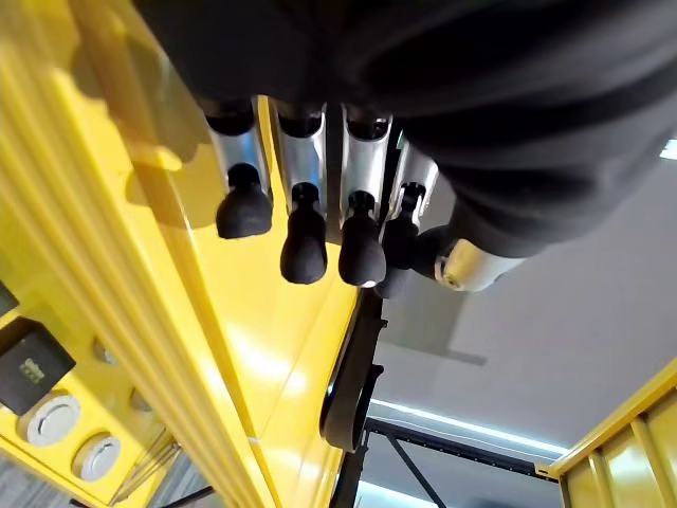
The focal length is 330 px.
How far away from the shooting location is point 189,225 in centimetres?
13.7

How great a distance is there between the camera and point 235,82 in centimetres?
7.6

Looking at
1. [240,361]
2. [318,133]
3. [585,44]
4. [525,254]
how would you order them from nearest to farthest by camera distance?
[585,44] < [525,254] < [318,133] < [240,361]

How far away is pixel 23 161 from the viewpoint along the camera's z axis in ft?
0.368

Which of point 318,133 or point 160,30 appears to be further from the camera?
point 318,133

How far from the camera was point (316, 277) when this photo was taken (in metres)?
0.113

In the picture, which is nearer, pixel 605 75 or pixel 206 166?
pixel 605 75

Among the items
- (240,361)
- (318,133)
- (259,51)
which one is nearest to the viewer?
(259,51)

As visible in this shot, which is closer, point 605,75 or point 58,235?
point 605,75

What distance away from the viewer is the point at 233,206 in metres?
0.103

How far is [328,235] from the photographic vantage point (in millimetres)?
154

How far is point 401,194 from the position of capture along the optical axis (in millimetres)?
131

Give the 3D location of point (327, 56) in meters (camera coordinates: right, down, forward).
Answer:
(-0.003, -0.040, 0.061)

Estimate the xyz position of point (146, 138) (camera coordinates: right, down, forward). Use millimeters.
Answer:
(-68, -46, 113)

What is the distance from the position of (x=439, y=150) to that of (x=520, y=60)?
22 mm

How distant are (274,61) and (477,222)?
0.059 meters

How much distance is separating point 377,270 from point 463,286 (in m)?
0.032

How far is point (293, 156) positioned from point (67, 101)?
0.067 m

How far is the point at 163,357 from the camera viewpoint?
17.3 centimetres

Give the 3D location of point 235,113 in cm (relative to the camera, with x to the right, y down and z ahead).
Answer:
(-3.2, -4.7, 9.7)

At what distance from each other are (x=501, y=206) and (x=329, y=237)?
95 millimetres

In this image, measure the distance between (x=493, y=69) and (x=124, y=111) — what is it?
0.372ft

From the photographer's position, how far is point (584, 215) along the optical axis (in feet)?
0.213
